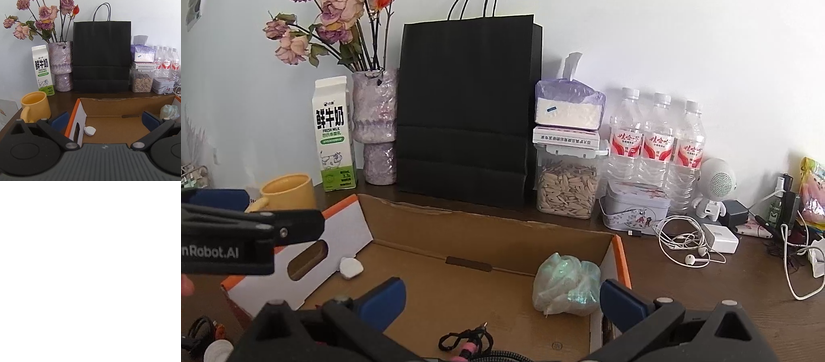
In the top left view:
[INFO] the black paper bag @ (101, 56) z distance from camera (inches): 19
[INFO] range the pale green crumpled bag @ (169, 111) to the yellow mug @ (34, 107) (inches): 15
